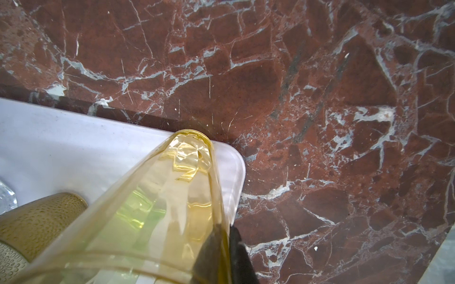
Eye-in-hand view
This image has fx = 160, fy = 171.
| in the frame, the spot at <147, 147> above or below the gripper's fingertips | above |
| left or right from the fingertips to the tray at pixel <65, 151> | left |
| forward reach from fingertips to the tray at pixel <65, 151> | 4.1 in |
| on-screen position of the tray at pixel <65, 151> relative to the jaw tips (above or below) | above |
